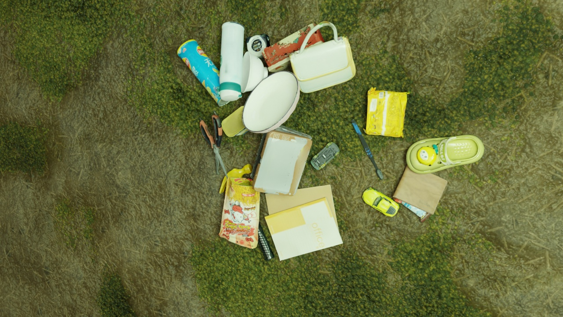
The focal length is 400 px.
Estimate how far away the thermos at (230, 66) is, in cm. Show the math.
Edge pixels: (232, 21), (229, 101)
Physical size across the view ≈ 23.1 cm
Size in the image = √((232 − 229)² + (101 − 21)²) = 80 px
Distance from the camera = focal length × physical size ÷ size in the image = 400 × 23.1 ÷ 80 = 115.5 cm
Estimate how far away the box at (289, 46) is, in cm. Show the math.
Edge pixels: (266, 63), (321, 34)
Physical size across the view ≈ 17.4 cm
Size in the image = √((321 − 266)² + (63 − 34)²) = 62 px
Distance from the camera = focal length × physical size ÷ size in the image = 400 × 17.4 ÷ 62 = 112.3 cm
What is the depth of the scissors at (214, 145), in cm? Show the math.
Edge pixels: (212, 119), (226, 171)
Physical size across the view ≈ 16.7 cm
Size in the image = √((226 − 212)² + (171 − 119)²) = 54 px
Distance from the camera = focal length × physical size ÷ size in the image = 400 × 16.7 ÷ 54 = 123.7 cm
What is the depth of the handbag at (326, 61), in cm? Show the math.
Edge pixels: (317, 24), (337, 84)
Physical size across the view ≈ 16.7 cm
Size in the image = √((337 − 317)² + (84 − 24)²) = 63 px
Distance from the camera = focal length × physical size ÷ size in the image = 400 × 16.7 ÷ 63 = 106.0 cm
